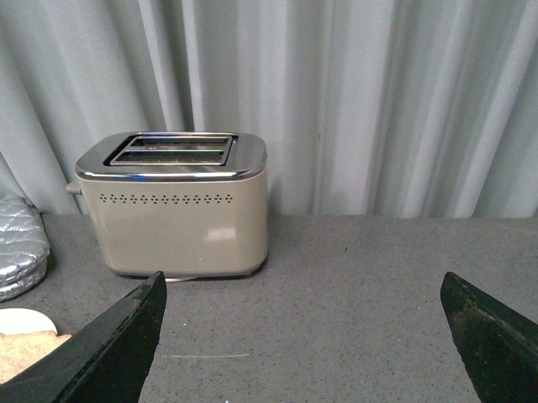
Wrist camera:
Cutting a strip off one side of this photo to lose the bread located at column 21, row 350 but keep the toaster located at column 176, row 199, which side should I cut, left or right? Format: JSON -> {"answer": "left"}
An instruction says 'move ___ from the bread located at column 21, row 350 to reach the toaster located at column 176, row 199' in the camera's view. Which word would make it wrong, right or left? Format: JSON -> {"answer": "left"}
